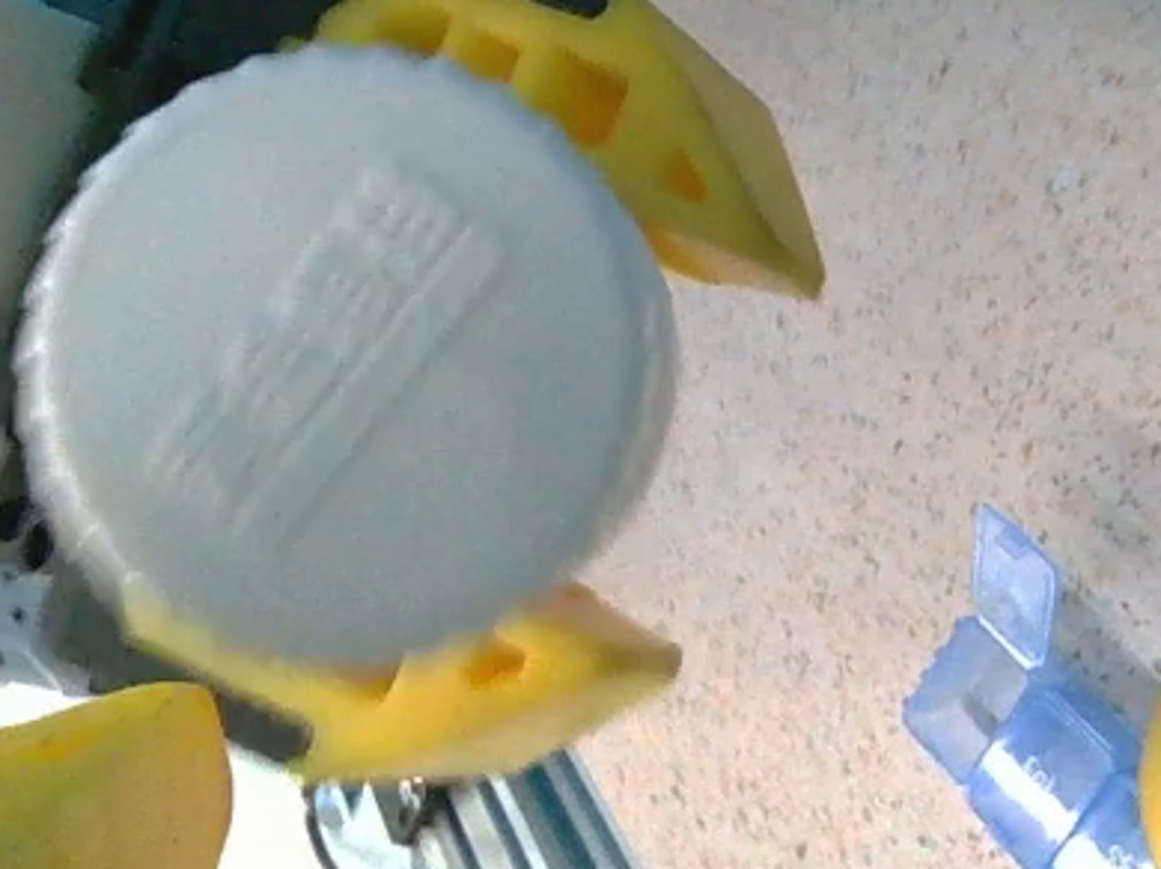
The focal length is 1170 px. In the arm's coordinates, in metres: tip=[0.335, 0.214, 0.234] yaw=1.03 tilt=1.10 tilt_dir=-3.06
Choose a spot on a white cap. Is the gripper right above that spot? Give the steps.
White cap: pixel (346, 340)
Where the gripper would land: (682, 742)
Gap right in the image: about 0.009 m, after correcting for the viewing angle (in raw pixels, the point is left of the landing spot)
Gap up in the image: about 0.024 m
Image right, in the arm's axes = (cos(yaw), sin(yaw)) = (cos(1.03), sin(1.03)) = (0.515, 0.857)
Image up, in the arm's axes = (-sin(yaw), cos(yaw)) = (-0.857, 0.515)
Move = gap right * image right + gap up * image up = 0.009 * (0.515, 0.857) + 0.024 * (-0.857, 0.515) = (-0.016, 0.020) m
Target = tip + move = (0.335, 0.214) + (-0.016, 0.020) = (0.319, 0.234) m
Distance to move = sqrt((-0.016)^2 + 0.020^2) = 0.026 m
Lined up (within 0.02 m)? 0.026 >= 0.02, so no
